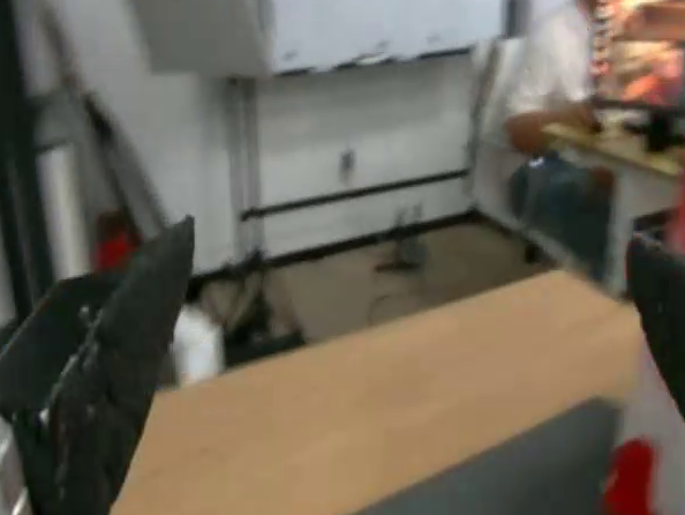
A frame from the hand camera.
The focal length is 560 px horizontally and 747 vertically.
* **the surface at (419,111) farther than the surface at (143,135) by (metres):** 0.58
* **distance camera to the surface at (93,113) (metres):** 2.41
* **3D distance between the surface at (497,124) and the surface at (466,386) (metres):** 1.62
